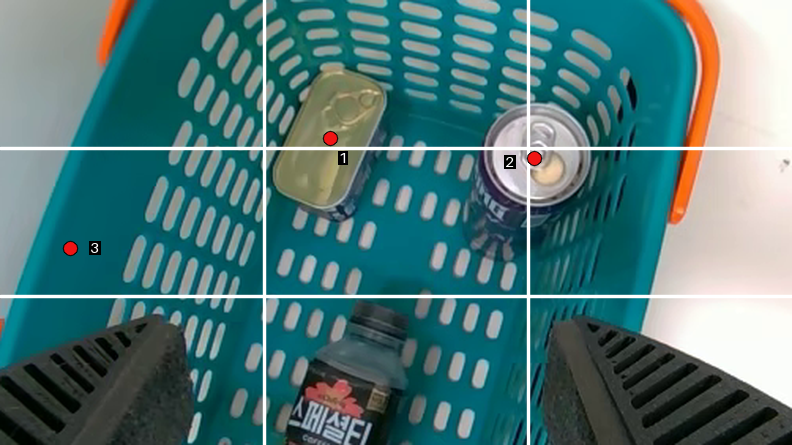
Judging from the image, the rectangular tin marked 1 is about 104 mm long.
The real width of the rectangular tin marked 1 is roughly 58 mm.
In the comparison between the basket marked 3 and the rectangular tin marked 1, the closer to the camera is the basket.
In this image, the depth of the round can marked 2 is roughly 315 mm.
